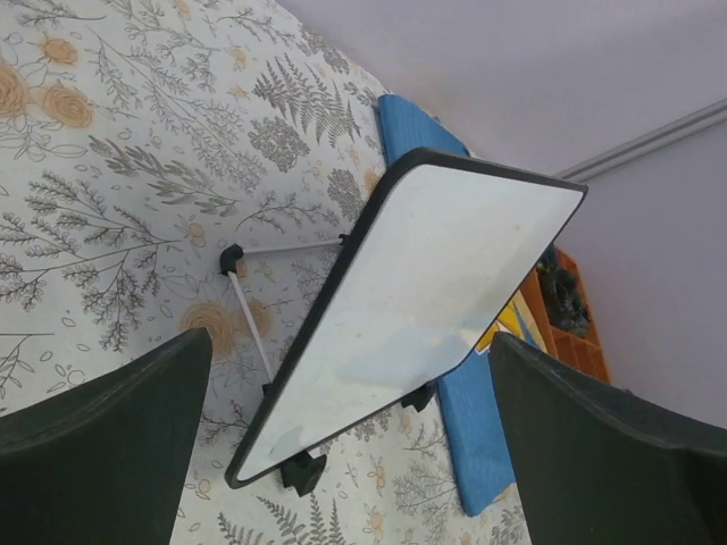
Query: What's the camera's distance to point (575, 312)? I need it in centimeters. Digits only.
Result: 75.3
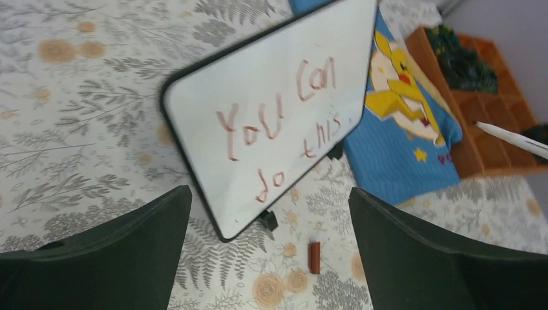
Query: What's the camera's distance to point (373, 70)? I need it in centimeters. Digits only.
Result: 55.6
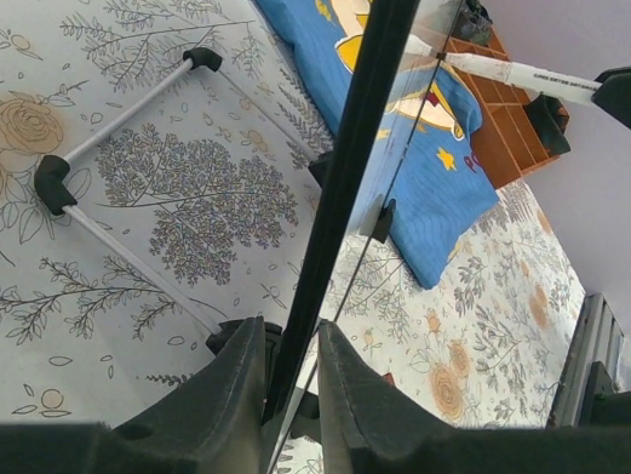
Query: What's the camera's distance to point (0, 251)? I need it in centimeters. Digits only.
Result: 18.7
